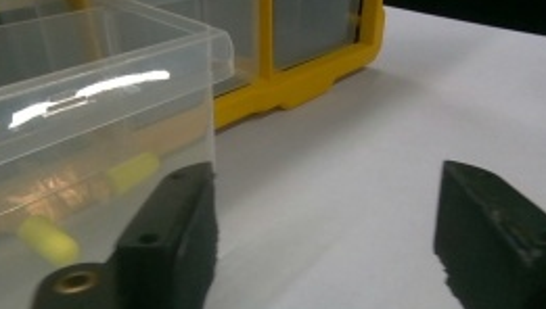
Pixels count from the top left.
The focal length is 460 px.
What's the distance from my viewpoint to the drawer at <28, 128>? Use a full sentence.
The range from the camera to the drawer at <28, 128> is 112 millimetres.
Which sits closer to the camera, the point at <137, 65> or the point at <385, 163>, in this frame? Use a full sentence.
From the camera's viewpoint, the closer of the point at <137, 65> and the point at <385, 163> is the point at <137, 65>.
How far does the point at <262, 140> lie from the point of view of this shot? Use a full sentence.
Looking through the camera, the point at <262, 140> is about 296 millimetres away.
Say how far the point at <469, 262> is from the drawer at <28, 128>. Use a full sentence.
Taking depth into account, the point at <469, 262> and the drawer at <28, 128> are 105 millimetres apart.
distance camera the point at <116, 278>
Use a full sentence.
The range from the camera to the point at <116, 278> is 69 millimetres.
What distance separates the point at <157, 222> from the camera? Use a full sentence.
The point at <157, 222> has a depth from the camera of 78 millimetres.
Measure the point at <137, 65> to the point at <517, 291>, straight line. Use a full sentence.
The actual distance between the point at <137, 65> and the point at <517, 291> is close to 108 millimetres.
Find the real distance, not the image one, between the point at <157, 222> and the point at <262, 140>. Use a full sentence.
The vector from the point at <157, 222> to the point at <262, 140> has a length of 219 millimetres.
